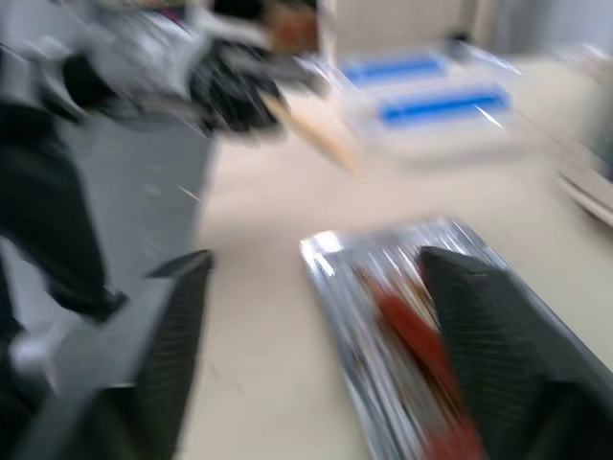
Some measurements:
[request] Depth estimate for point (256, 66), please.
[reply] 23.6 cm
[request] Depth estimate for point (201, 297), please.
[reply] 9.1 cm
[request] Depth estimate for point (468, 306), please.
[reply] 7.4 cm
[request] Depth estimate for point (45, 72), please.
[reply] 31.5 cm
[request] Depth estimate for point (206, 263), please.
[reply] 9.5 cm
